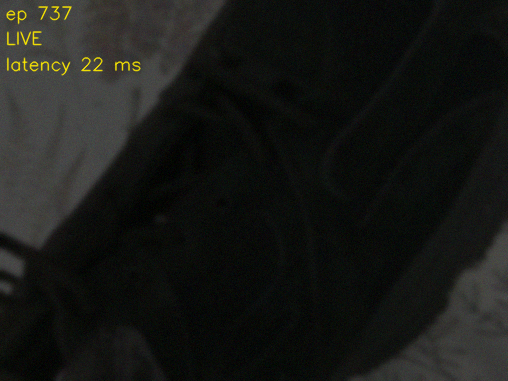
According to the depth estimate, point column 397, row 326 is 21.0cm from the camera.
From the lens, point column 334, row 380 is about 20.7cm away.
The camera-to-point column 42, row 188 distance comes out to 31.2cm.
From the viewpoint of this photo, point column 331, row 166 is 18.2cm away.
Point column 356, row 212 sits 18.6cm from the camera.
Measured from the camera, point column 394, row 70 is 18.6cm away.
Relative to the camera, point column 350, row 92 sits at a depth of 18.4cm.
